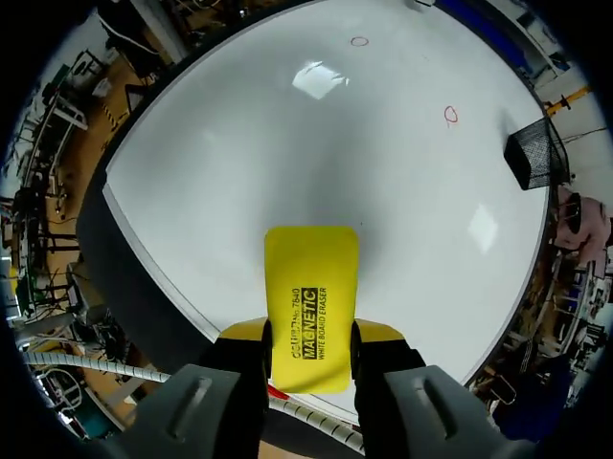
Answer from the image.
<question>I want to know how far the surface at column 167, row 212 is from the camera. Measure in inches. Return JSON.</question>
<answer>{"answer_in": 6.4}</answer>
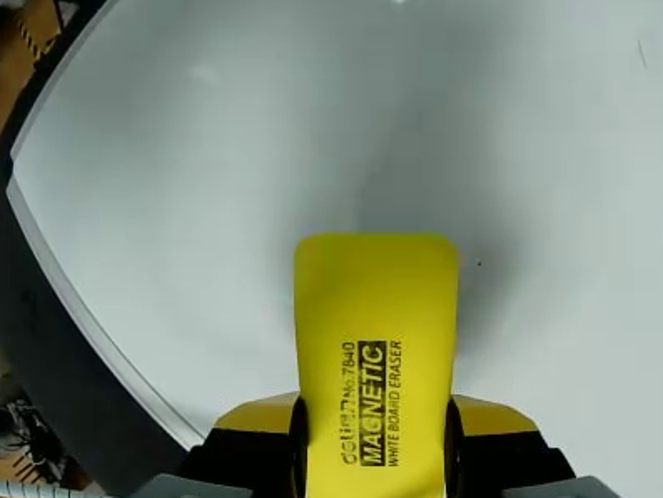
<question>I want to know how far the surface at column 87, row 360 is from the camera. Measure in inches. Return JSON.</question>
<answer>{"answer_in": 6.9}</answer>
